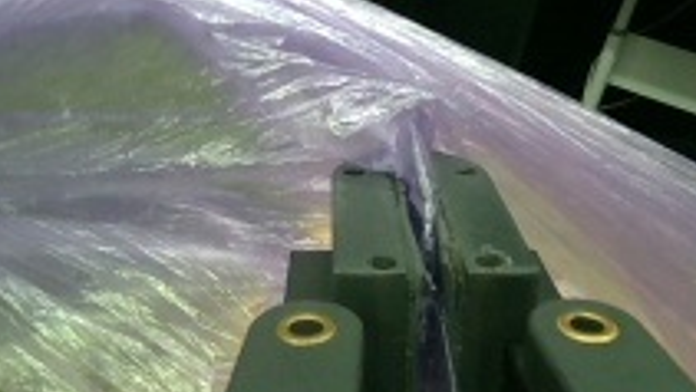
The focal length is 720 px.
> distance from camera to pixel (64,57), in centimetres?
Around 10.5 centimetres.
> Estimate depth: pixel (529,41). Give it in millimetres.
It's roughly 1700 millimetres from the lens.
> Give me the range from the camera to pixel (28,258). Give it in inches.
Approximately 3.7 inches.
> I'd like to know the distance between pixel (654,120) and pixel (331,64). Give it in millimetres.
About 2143 millimetres apart.
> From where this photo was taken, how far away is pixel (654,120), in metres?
About 2.042 metres from the camera.
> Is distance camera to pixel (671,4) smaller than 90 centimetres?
Nope.
